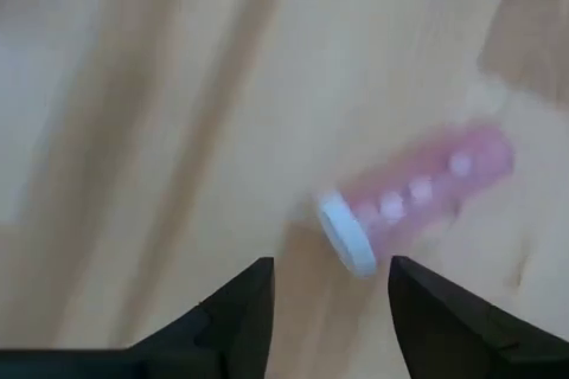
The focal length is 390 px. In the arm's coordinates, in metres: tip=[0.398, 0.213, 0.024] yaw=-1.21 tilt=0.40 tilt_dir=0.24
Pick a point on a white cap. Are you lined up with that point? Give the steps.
White cap: pixel (346, 235)
Where the gripper would land: (324, 263)
Offset right in the picture: about 0.006 m
Offset up in the picture: about 0.011 m
Picture right, in the arm's axes = (cos(yaw), sin(yaw)) = (cos(-1.21), sin(-1.21)) = (0.353, -0.936)
Picture up, in the arm's axes = (-sin(yaw), cos(yaw)) = (0.936, 0.353)
Move = offset right * picture right + offset up * picture up = 0.006 * (0.353, -0.936) + 0.011 * (0.936, 0.353) = (0.012, -0.002) m
New position = tip + move = (0.398, 0.213) + (0.012, -0.002) = (0.410, 0.211) m
Distance to move = sqrt(0.012^2 + (-0.002)^2) = 0.012 m
Lined up (within 0.02 m)? 0.012 < 0.02, so yes
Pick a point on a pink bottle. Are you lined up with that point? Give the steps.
Pink bottle: pixel (407, 193)
Where the gripper would land: (324, 263)
Offset right in the picture: about 0.031 m
Offset up in the picture: about 0.025 m
Picture right, in the arm's axes = (cos(yaw), sin(yaw)) = (cos(-1.21), sin(-1.21)) = (0.353, -0.936)
Picture up, in the arm's axes = (-sin(yaw), cos(yaw)) = (0.936, 0.353)
Move = offset right * picture right + offset up * picture up = 0.031 * (0.353, -0.936) + 0.025 * (0.936, 0.353) = (0.034, -0.020) m
New position = tip + move = (0.398, 0.213) + (0.034, -0.020) = (0.432, 0.193) m
Distance to move = sqrt(0.034^2 + (-0.020)^2) = 0.039 m
Lined up (within 0.02 m)? 0.039 >= 0.02, so no
